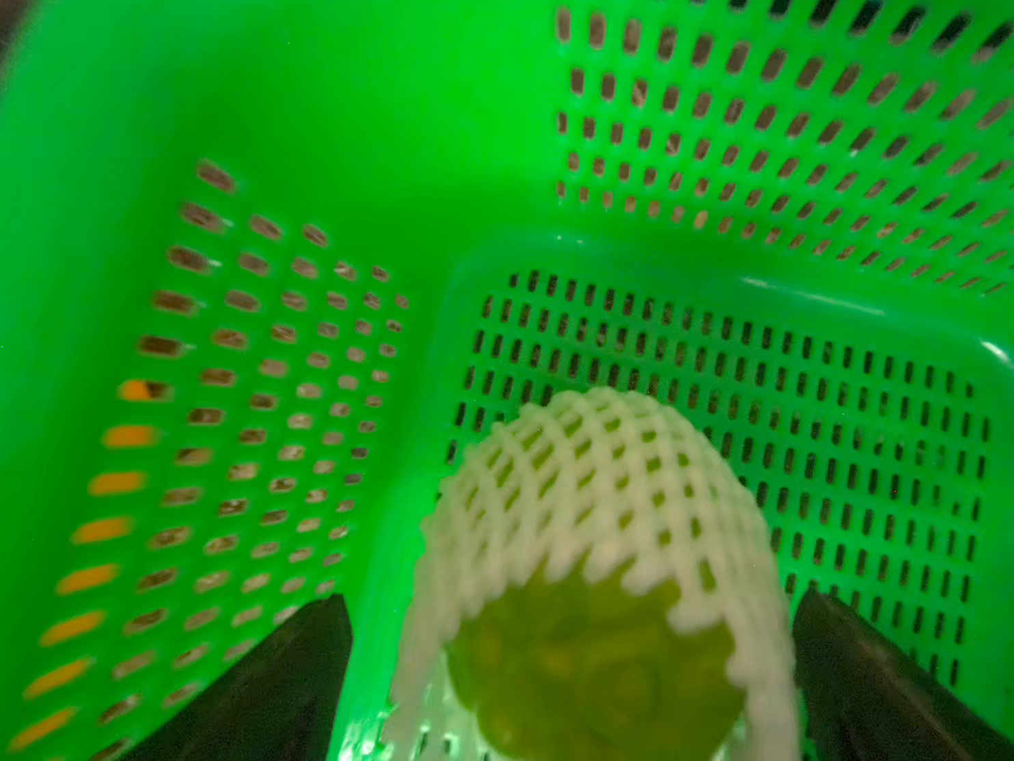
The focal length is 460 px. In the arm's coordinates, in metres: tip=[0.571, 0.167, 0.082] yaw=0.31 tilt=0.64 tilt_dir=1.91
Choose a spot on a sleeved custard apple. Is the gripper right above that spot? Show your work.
Sleeved custard apple: at (594, 658)
Spot straight below the gripper: (565, 624)
Gap right in the image ≈ 0.005 m
Gap up in the image ≈ 0.005 m (as if seen from straight overhead; perspective puts the point's pixel below the landing spot)
Image right, in the arm's axes = (cos(yaw), sin(yaw)) = (cos(0.31), sin(0.31)) = (0.952, 0.305)
Image up, in the arm's axes = (-sin(yaw), cos(yaw)) = (-0.305, 0.952)
Move = gap right × image right + gap up × image up = 0.005 × (0.952, 0.305) + 0.005 × (-0.305, 0.952) = (0.003, 0.006) m
Goal = tip + move = (0.571, 0.167) + (0.003, 0.006) = (0.574, 0.173) m
Length of the move = √(0.003² + 0.006²) = 0.007 m
Lined up (within 0.02 m)? 0.007 < 0.02, so yes
